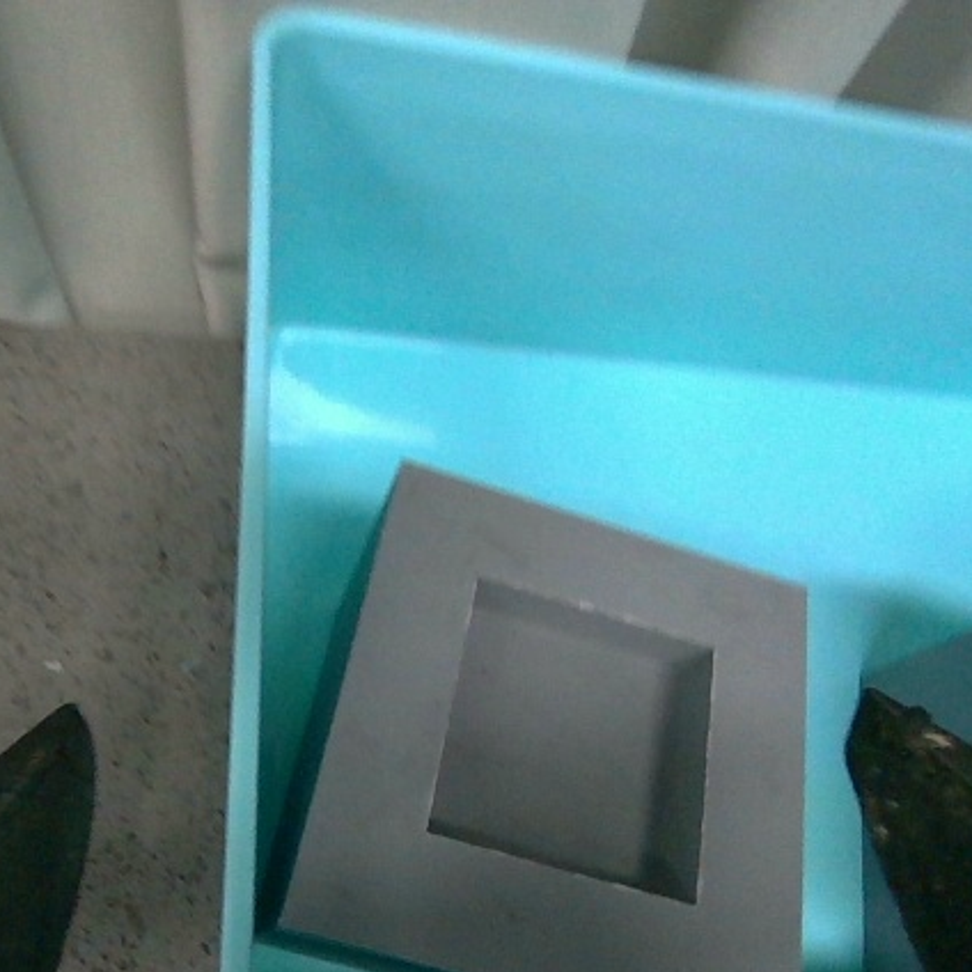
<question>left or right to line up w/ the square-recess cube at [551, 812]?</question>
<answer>Right</answer>
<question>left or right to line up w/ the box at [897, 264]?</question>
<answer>Right</answer>
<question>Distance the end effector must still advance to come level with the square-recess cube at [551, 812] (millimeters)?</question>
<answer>41 mm</answer>
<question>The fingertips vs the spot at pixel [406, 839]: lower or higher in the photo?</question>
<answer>Higher</answer>
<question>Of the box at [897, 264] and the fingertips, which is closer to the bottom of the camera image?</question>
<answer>The fingertips</answer>
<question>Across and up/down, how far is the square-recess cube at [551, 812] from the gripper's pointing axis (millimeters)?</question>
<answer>Right by 22 mm / down by 54 mm</answer>
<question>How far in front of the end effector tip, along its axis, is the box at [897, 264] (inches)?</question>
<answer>8.1 in</answer>
